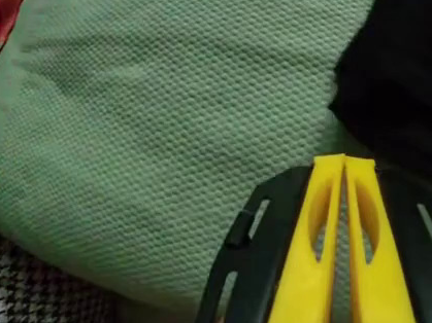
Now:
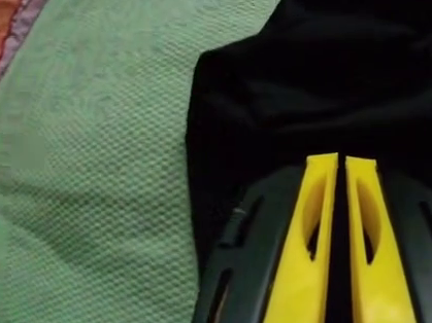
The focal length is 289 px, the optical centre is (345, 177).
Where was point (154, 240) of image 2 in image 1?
[134, 66]
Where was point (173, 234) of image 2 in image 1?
[150, 60]
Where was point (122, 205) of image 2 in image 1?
[118, 42]
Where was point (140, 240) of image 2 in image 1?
[124, 67]
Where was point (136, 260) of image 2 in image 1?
[117, 83]
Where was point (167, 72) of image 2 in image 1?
out of view
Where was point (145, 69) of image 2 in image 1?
out of view
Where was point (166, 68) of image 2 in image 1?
out of view
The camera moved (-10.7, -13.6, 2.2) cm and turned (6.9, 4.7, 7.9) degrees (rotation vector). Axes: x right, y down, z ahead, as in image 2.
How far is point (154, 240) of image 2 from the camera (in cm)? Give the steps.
In image 1: (134, 66)
Lens distortion: too large to triangulate
Depth ≈ 27.1 cm
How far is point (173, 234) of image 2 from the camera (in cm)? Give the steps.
In image 1: (150, 60)
Lens distortion: too large to triangulate
Depth ≈ 27.5 cm
